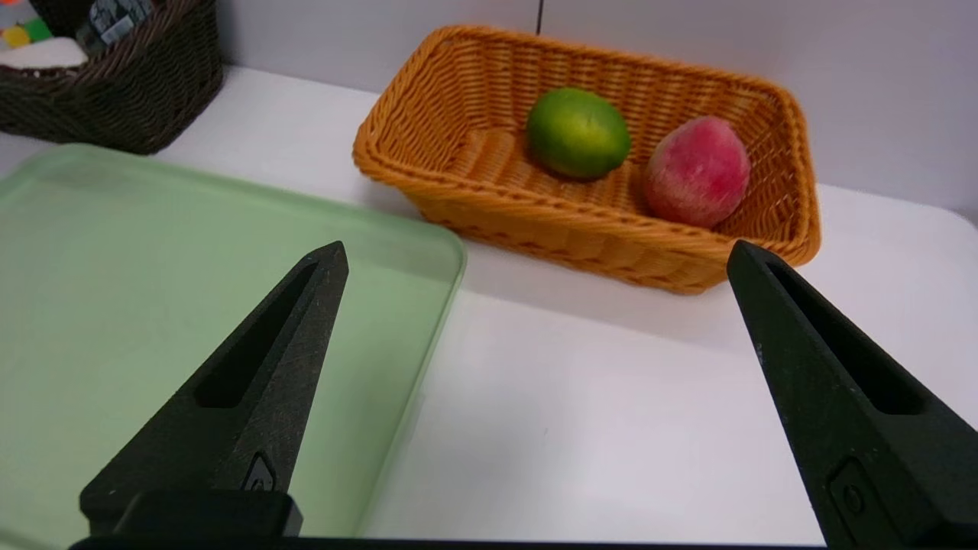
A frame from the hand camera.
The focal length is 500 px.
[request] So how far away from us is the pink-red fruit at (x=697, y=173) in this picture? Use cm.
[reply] roughly 33.6cm
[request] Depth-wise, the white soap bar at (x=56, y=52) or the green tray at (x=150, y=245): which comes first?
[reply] the green tray
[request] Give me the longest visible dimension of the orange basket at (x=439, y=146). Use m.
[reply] roughly 0.291m
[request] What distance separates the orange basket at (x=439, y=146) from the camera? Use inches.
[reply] roughly 16.3in
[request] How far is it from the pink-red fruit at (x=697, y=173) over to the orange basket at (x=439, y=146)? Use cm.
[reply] roughly 20.4cm
